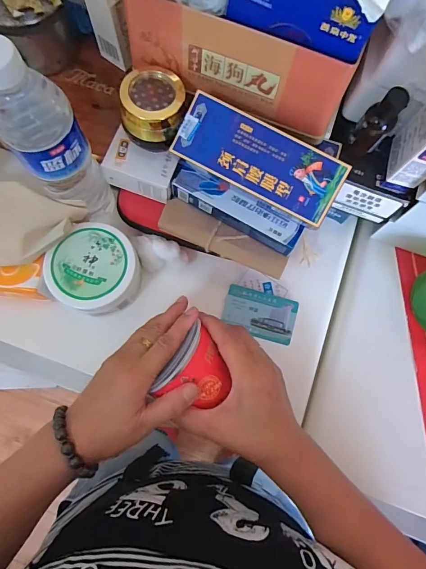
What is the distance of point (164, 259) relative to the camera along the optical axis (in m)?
0.409

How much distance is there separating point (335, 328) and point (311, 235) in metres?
0.117

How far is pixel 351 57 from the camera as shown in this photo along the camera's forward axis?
0.278 meters

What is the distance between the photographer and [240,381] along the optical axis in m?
0.306

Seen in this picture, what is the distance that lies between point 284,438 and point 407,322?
22.8 centimetres

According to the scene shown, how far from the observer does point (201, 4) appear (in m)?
0.281

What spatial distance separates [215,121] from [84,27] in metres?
0.234

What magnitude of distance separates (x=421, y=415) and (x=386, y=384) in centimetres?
4.7

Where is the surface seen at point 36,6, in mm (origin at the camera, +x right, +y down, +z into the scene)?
(-176, -276, 357)

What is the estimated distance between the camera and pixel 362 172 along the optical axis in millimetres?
378

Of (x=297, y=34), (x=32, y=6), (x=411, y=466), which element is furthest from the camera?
(x=411, y=466)

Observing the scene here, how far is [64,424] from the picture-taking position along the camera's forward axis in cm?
31.0

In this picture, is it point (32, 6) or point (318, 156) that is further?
point (32, 6)

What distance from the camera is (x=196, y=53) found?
319 mm

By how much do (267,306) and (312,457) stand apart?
0.168m

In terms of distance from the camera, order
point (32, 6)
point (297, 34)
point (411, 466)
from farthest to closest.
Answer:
point (411, 466) > point (32, 6) > point (297, 34)

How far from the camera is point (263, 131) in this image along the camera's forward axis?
0.320m

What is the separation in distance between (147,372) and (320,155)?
0.790 feet

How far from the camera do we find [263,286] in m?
0.435

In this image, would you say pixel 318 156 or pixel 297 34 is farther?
pixel 318 156

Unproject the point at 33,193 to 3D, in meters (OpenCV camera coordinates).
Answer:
(-0.185, -0.094, 0.369)

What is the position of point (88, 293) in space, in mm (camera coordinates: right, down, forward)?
(-128, 9, 369)

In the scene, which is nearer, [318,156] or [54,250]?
[318,156]
